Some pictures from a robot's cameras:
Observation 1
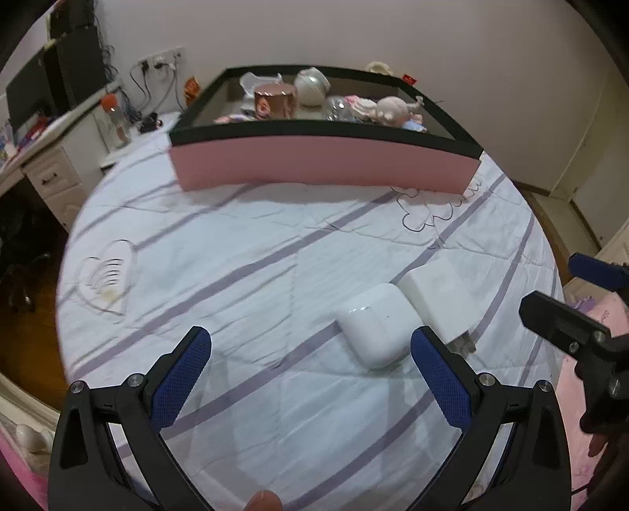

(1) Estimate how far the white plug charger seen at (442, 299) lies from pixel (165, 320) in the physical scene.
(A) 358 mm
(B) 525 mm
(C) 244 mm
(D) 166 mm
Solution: (D)
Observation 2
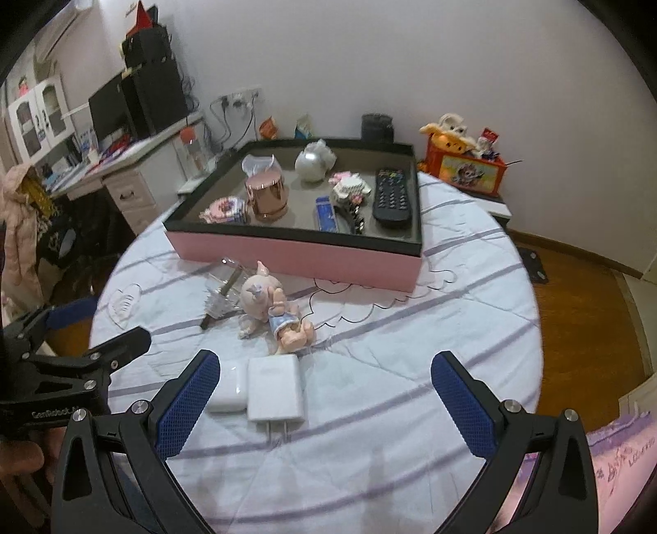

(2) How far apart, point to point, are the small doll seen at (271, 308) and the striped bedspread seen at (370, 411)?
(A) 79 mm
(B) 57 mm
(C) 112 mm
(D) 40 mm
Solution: (C)
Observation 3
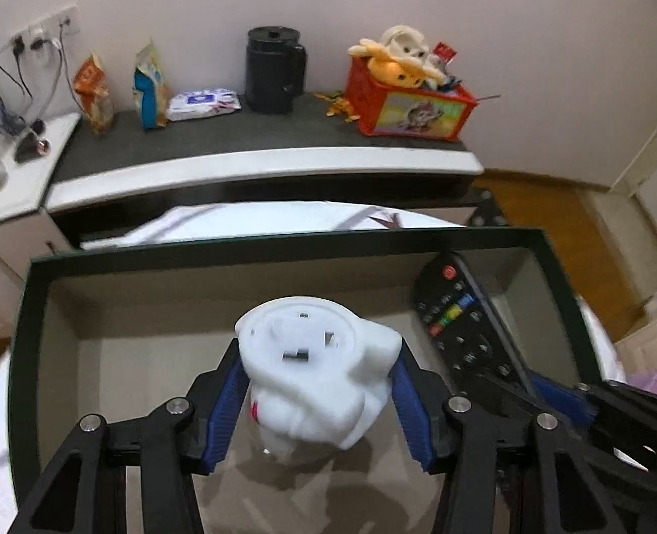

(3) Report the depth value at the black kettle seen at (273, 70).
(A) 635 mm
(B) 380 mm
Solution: (A)
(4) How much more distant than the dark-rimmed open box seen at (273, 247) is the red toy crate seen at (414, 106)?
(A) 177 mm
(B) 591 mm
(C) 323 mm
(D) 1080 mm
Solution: (B)
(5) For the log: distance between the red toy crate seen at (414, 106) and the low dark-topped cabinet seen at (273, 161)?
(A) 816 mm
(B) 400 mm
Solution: (B)
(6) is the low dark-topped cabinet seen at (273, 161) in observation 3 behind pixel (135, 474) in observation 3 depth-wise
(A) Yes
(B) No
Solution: (A)
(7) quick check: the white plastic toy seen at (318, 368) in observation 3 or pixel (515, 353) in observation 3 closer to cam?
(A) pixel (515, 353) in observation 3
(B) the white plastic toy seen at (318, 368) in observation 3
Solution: (B)
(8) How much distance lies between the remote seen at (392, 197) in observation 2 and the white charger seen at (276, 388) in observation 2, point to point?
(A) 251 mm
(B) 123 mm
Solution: (A)
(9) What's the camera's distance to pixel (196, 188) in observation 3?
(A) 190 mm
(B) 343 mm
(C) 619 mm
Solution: (C)
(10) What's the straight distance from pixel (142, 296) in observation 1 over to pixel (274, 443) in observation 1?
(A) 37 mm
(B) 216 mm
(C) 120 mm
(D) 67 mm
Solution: (C)
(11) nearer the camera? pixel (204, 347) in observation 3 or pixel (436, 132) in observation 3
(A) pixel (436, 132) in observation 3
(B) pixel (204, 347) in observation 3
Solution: (B)
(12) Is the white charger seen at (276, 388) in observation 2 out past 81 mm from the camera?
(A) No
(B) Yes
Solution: (B)
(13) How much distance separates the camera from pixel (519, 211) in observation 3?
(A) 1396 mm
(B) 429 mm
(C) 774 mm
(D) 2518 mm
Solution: (A)
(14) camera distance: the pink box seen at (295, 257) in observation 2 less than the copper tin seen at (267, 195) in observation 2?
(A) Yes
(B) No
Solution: (A)
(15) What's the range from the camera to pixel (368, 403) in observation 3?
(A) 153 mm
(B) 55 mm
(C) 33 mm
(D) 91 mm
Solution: (D)
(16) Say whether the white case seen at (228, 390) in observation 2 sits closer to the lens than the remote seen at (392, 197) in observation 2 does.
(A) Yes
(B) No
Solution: (A)
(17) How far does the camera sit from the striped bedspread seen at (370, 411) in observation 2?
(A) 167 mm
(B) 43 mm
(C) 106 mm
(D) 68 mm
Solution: (A)
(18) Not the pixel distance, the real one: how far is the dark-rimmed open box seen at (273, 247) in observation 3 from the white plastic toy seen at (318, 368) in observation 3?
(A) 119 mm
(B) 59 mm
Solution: (B)
